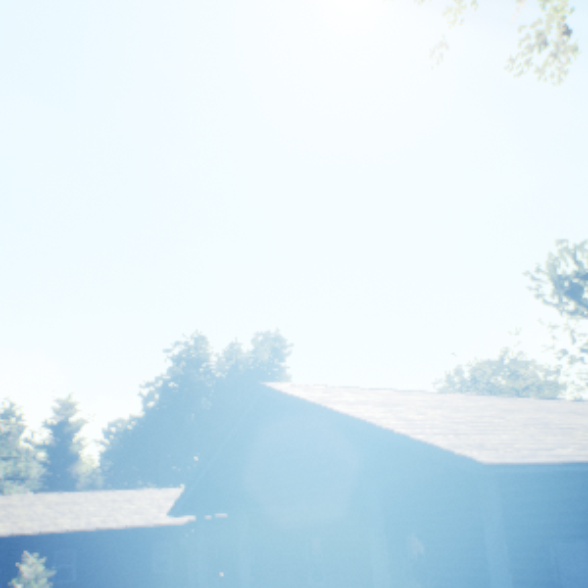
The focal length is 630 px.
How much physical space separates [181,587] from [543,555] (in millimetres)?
25381

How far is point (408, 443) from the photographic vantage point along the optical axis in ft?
27.8

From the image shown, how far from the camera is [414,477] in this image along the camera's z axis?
355 inches

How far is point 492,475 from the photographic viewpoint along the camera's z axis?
788 cm

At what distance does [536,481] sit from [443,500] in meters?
2.91

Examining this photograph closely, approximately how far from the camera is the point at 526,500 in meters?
13.1

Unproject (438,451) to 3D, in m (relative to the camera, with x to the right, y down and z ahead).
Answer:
(1.87, 2.08, 7.83)

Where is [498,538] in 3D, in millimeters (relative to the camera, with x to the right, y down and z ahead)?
(2624, 3151, 7601)

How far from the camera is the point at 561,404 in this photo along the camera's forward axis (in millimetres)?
15577

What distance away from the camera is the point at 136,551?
105 ft

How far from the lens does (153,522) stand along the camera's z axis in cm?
3212

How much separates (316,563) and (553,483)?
705 inches

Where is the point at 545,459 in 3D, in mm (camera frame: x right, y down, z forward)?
(3251, 2174, 7763)

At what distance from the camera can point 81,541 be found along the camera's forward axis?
31.1 m

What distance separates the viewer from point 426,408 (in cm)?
1151
